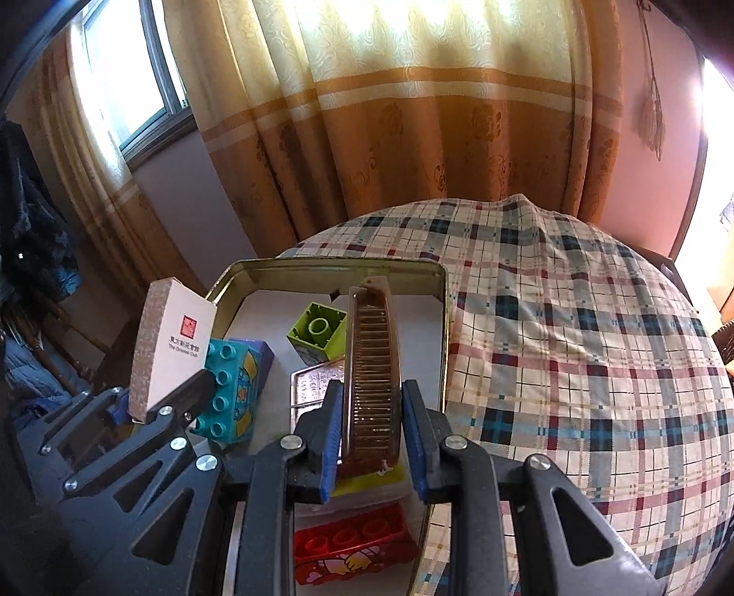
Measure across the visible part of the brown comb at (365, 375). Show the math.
True size ≈ 2.4 cm
Edge pixels: (344, 374), (400, 377)
Apparent size = √((400 − 344)² + (377 − 374)²) = 56 px
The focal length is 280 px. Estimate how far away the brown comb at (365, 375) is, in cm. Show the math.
Depth = focal length × true size ÷ apparent size = 280 × 2.4 ÷ 56 = 12.0 cm
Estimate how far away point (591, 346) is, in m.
0.176
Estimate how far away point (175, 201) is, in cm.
82.4
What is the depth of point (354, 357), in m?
0.127
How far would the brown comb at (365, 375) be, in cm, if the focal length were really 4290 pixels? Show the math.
Depth = focal length × true size ÷ apparent size = 4290 × 2.4 ÷ 56 = 183.9 cm
